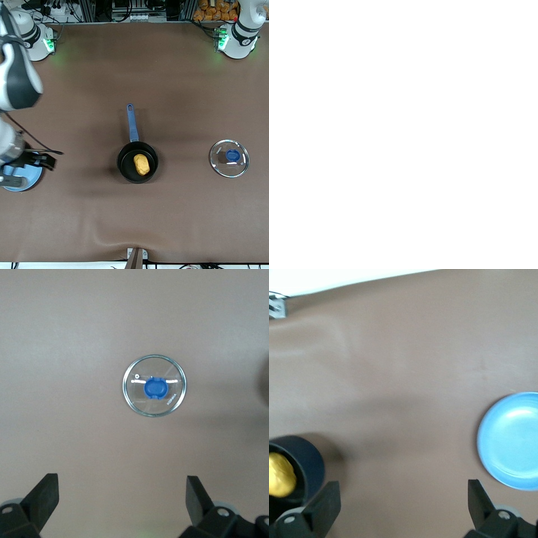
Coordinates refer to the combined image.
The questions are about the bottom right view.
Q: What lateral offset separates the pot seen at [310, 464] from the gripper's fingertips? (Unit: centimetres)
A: left by 20.0 centimetres
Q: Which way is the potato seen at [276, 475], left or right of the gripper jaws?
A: left
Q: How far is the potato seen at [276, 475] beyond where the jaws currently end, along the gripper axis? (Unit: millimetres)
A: roughly 264 millimetres
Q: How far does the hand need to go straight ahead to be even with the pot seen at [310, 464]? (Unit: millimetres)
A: roughly 256 millimetres
